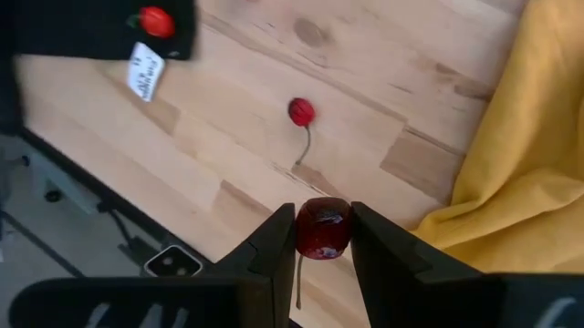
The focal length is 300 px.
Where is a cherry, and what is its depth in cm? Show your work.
Location: (321, 227)
Endpoints: (298, 252), (343, 252)
Apparent size = 343 - 298 = 45 px
Actual size ~ 1.5 cm
Distance from the camera = focal length * actual size / apparent size = 300 * 1.5 / 45 = 10.0 cm
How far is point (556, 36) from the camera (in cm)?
17.2
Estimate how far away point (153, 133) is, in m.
0.312
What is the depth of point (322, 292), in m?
0.283
